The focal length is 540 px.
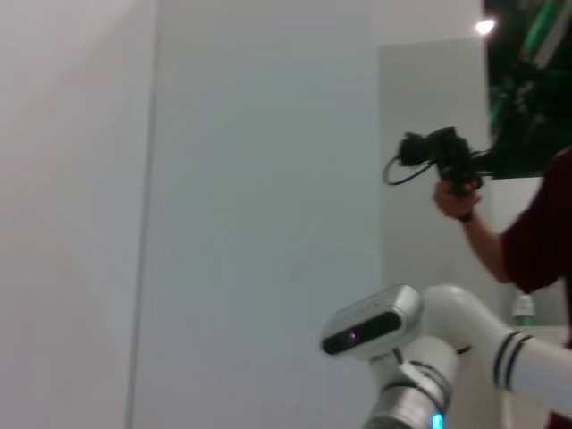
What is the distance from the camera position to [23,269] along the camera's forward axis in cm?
60.2

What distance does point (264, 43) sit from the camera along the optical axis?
3.135ft

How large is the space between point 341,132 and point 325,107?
0.052 meters

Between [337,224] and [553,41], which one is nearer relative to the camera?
[337,224]

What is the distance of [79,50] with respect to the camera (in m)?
0.733

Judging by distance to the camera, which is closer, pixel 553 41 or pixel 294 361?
pixel 294 361

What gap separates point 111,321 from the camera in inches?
30.78

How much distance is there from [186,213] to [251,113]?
0.202 m

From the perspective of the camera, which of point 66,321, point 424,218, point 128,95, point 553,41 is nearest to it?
point 66,321

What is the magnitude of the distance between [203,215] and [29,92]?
34.2 cm

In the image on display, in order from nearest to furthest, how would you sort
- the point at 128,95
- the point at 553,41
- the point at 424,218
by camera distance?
1. the point at 128,95
2. the point at 424,218
3. the point at 553,41

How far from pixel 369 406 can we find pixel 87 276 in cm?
44.6

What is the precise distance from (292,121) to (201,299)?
1.087 ft

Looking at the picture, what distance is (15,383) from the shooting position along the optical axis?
583mm

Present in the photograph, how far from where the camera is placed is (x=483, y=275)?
5.756 ft

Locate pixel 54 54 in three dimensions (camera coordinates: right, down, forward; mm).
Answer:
(-277, -199, 675)

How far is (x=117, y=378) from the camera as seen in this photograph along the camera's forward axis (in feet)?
2.603

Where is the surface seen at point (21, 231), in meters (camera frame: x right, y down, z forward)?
(-0.282, 0.015, 0.601)

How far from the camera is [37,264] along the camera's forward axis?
62.6 centimetres

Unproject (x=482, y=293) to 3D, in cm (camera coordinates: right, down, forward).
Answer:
(64.1, 24.4, 174.3)

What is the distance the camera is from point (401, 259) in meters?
1.812

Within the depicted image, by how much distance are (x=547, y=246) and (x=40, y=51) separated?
3.043 ft

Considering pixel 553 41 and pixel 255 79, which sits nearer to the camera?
pixel 255 79
